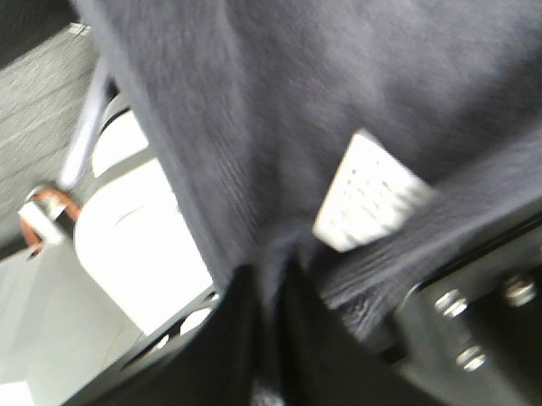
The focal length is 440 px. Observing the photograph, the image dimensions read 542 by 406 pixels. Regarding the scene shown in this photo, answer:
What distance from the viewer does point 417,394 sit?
6.5 centimetres

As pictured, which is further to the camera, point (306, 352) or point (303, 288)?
point (303, 288)

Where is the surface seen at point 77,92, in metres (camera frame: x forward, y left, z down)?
(0.868, 0.381, -0.218)

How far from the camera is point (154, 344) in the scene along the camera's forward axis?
0.247 m

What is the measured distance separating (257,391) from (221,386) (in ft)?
0.125

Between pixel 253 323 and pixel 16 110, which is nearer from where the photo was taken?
pixel 253 323

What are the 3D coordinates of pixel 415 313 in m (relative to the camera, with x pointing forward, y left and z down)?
(0.169, -0.054, 0.041)

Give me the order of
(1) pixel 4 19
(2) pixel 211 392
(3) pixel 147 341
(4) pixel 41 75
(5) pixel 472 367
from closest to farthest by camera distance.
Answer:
(2) pixel 211 392 → (1) pixel 4 19 → (5) pixel 472 367 → (3) pixel 147 341 → (4) pixel 41 75

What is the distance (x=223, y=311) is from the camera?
0.302ft

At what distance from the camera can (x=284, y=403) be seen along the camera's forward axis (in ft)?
0.331

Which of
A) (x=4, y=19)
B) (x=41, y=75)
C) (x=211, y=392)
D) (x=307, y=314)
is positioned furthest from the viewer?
(x=41, y=75)

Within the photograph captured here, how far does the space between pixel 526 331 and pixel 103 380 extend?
7.43 inches

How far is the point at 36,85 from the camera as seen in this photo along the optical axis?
849mm

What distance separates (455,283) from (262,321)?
95mm

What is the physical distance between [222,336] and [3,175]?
1.015 meters

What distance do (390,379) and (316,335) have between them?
1.7 cm

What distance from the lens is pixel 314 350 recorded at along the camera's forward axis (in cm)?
7.9

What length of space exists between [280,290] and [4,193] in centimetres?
102.6

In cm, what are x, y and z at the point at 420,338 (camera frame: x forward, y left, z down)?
(17.8, -5.8, 5.2)

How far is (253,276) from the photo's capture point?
4.27 inches

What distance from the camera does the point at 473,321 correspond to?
175mm

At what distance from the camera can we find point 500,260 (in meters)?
0.165

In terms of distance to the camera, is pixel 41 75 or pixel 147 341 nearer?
pixel 147 341
